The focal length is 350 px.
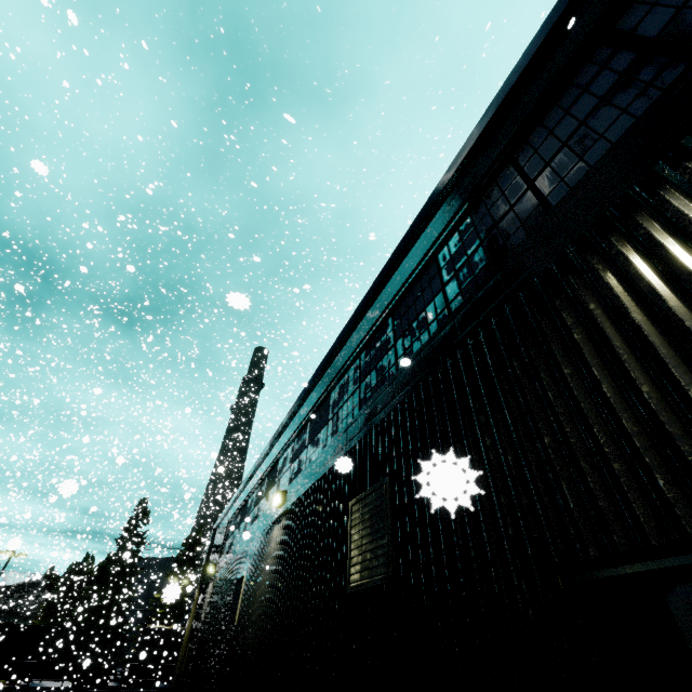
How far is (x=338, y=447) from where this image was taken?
575cm

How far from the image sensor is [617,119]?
2.78 meters

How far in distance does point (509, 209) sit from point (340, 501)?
437 cm

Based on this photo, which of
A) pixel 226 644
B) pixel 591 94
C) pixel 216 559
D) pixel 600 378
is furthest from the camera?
pixel 216 559

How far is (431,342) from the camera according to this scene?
4.06 meters

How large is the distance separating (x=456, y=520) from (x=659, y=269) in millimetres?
2231

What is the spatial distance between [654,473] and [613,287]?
3.74 feet

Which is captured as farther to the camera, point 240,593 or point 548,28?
point 240,593

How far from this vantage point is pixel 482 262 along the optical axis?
388 cm

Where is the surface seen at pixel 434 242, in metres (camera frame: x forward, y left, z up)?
(4.88, -1.24, 1.46)

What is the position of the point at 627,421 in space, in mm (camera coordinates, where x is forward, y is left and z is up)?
(1898, -1545, -412)

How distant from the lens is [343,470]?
133 inches

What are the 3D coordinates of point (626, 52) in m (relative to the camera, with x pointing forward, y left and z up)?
(2.92, -2.37, 2.48)

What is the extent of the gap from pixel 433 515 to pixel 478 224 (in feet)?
10.8

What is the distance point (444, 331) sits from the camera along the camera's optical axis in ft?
12.7

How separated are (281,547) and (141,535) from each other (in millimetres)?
53428

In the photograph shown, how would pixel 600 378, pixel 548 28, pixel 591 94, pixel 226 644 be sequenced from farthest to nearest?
pixel 226 644, pixel 548 28, pixel 591 94, pixel 600 378

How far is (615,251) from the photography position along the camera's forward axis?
7.48 ft

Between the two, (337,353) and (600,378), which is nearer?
(600,378)

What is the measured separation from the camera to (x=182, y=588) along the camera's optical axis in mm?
43719

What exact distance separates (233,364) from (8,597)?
169ft

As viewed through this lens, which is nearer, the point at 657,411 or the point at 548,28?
the point at 657,411

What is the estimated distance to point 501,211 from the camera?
3.87 metres
